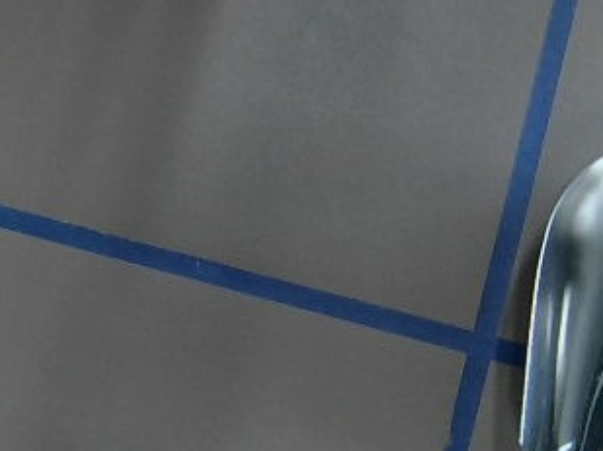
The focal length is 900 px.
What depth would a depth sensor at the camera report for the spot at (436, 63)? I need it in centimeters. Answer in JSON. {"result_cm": 41.7}
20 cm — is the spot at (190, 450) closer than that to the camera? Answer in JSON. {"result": false}
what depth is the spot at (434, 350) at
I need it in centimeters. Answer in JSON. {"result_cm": 39.4}
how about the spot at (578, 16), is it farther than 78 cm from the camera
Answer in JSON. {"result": false}
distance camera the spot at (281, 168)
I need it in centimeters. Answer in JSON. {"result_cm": 40.4}
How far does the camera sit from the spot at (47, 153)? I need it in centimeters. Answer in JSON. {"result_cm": 39.8}
